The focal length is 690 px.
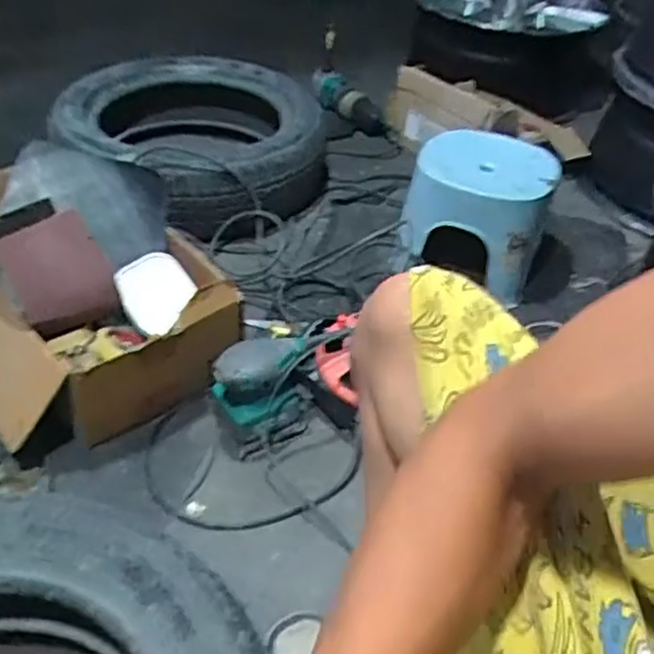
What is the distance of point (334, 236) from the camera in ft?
4.23

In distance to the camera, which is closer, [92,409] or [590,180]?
[92,409]

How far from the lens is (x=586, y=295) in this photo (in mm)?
1258

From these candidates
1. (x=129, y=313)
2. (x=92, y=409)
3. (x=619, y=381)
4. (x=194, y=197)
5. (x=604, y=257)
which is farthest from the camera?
(x=604, y=257)

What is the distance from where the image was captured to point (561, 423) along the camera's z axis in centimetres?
29.1

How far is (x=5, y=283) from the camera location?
2.954ft

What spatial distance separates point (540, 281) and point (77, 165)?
79.3cm

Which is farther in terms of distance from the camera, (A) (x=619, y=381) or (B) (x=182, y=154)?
(B) (x=182, y=154)

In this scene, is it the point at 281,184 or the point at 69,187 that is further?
the point at 281,184

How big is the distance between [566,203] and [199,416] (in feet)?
2.84

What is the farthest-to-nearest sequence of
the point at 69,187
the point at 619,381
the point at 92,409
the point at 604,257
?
1. the point at 604,257
2. the point at 69,187
3. the point at 92,409
4. the point at 619,381

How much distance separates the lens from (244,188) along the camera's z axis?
1.17m

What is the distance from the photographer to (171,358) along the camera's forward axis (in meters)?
0.86

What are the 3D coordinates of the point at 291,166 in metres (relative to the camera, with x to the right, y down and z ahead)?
(-0.064, -0.290, 1.239)

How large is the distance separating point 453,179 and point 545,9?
808mm

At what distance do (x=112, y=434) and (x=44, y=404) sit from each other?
0.10 m

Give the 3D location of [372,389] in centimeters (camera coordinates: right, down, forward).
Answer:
(3.2, 4.3, 47.8)

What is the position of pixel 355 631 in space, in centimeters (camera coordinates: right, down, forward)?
(1.3, 14.1, 31.7)

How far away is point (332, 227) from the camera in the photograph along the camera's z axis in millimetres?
1306

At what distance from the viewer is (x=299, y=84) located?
1480 millimetres

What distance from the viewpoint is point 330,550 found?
2.629ft

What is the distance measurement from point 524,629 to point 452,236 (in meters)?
0.82

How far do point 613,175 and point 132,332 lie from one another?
3.217 ft
